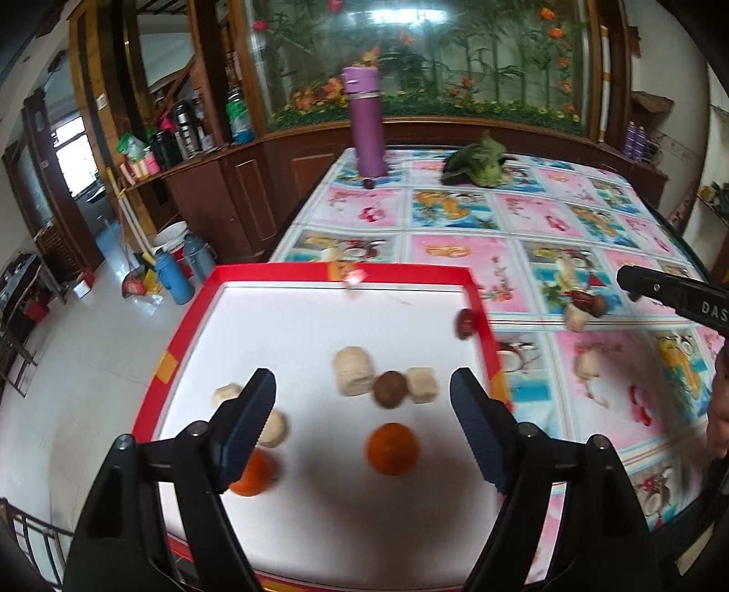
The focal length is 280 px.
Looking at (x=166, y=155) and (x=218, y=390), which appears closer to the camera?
(x=218, y=390)

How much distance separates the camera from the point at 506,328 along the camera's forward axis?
23.0 centimetres

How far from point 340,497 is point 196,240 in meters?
1.587

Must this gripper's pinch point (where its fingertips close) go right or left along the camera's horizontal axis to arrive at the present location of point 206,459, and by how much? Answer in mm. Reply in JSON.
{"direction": "left", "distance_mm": 43}

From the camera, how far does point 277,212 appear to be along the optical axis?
4.938 feet

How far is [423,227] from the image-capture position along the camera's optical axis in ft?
1.175

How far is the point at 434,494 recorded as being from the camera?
0.138 metres

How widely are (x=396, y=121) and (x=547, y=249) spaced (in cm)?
107.8

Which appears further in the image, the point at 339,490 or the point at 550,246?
the point at 550,246

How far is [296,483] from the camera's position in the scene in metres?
0.148

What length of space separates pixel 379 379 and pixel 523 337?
140 mm

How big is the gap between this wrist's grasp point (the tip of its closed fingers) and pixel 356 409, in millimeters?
69

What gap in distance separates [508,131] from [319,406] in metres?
1.402

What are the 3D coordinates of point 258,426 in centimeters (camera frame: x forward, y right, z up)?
(8.8, -3.7, -4.5)

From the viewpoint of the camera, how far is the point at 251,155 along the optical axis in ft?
4.004

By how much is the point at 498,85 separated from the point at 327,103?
85.5 centimetres

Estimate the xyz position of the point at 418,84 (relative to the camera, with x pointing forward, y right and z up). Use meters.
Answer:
(1.023, 0.271, 1.028)

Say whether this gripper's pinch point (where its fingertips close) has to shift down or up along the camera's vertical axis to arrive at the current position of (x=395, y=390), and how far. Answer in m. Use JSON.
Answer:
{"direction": "down", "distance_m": 0.024}

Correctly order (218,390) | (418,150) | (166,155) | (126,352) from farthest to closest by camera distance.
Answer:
(126,352) > (166,155) > (418,150) > (218,390)

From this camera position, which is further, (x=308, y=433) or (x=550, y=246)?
(x=550, y=246)

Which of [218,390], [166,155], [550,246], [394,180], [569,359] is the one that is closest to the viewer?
[218,390]

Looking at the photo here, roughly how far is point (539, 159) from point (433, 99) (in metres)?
0.831

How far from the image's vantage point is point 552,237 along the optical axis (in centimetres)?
32.2

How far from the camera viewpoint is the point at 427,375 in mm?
187

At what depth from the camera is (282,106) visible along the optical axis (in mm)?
1136

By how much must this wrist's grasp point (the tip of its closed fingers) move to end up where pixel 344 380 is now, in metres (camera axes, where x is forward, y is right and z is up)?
(0.050, -0.011, -0.019)

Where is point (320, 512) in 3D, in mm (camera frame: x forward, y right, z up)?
(134, -25, -130)
